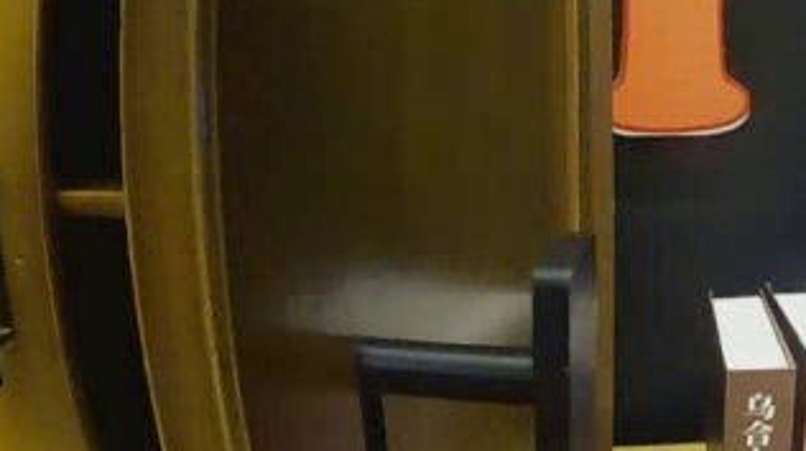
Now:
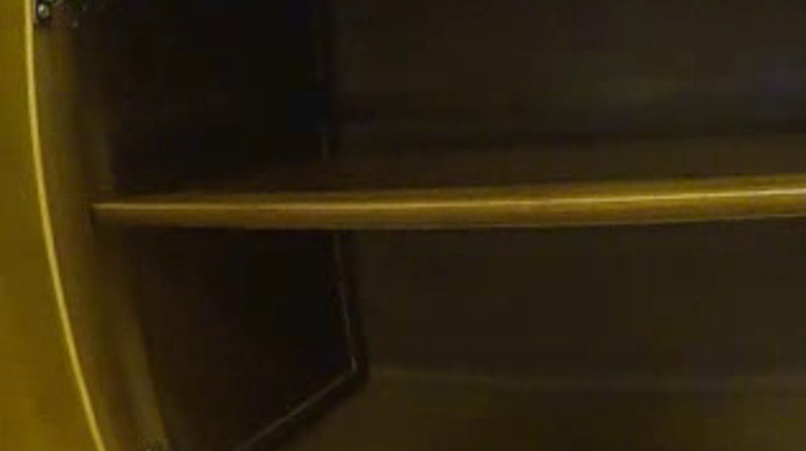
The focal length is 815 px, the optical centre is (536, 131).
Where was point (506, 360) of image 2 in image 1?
hidden
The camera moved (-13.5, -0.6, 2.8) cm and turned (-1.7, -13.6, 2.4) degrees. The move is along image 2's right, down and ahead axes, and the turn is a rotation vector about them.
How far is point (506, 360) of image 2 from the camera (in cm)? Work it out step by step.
In image 1: hidden, so can't triangulate
Depth ~ 82.8 cm
